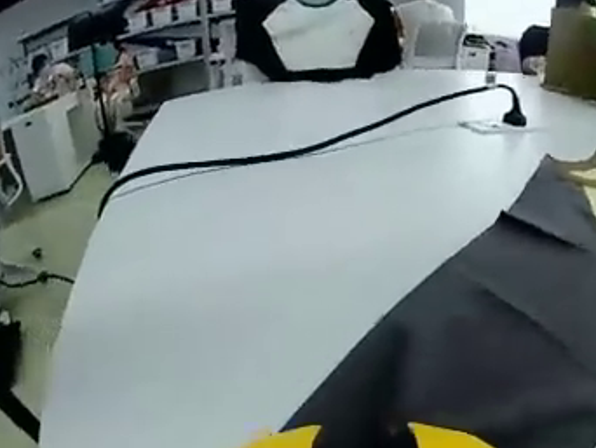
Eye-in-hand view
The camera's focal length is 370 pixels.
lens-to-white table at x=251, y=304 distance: 0.196 m
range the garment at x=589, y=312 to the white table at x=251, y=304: 0.190 m
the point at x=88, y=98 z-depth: 3.180 m
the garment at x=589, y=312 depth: 0.148 m
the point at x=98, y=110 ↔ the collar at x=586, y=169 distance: 4.022 m
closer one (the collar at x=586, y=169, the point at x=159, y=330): the point at x=159, y=330
